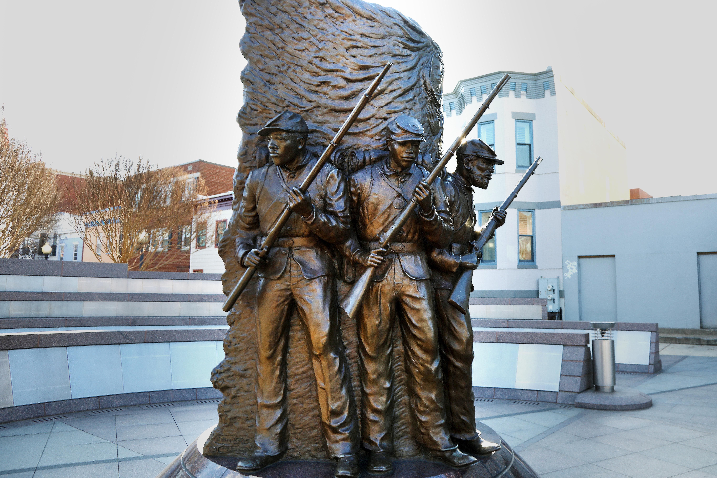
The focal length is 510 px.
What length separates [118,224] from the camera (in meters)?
23.0

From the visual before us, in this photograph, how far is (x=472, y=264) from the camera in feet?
13.0

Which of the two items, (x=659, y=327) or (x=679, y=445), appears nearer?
(x=679, y=445)

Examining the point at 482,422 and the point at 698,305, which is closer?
the point at 482,422

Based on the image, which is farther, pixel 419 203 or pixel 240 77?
pixel 240 77

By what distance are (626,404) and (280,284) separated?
5.63m

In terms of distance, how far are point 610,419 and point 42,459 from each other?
6.33 m

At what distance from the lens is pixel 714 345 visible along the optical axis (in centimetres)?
1393

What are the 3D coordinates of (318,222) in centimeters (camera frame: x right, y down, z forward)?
(-26, -11, 340)

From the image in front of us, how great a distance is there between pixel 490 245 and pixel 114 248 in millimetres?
16093

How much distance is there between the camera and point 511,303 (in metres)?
13.7

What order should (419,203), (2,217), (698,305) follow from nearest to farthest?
(419,203) < (698,305) < (2,217)

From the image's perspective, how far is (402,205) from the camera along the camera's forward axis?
371 cm

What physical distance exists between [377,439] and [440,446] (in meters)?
0.44

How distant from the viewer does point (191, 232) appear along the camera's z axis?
88.4 ft

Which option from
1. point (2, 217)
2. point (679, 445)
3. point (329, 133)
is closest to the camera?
point (329, 133)

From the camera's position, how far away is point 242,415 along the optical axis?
388 cm

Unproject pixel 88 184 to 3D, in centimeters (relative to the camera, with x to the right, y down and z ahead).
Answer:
(-1203, -244, 2281)

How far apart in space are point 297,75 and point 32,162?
20.7 meters

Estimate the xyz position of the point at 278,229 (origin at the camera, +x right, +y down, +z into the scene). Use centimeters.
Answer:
(-54, -6, 341)

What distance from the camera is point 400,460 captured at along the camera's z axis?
3.60 meters

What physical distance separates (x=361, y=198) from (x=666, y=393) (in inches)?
265

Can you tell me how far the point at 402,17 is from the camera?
4379 millimetres
